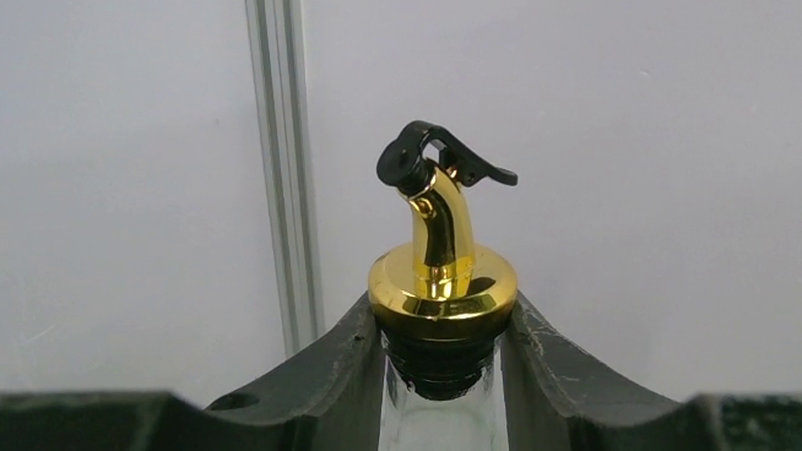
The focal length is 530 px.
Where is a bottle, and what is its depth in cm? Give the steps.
Pixel: (440, 282)
Edge pixels: (380, 325), (505, 325)
Apparent size = 505 - 380 = 125 px
Actual size: about 2.9 cm
Distance = focal length * actual size / apparent size = 530 * 2.9 / 125 = 12.3 cm
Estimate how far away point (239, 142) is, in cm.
44.1
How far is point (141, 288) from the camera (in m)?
0.385
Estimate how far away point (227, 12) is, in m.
0.404
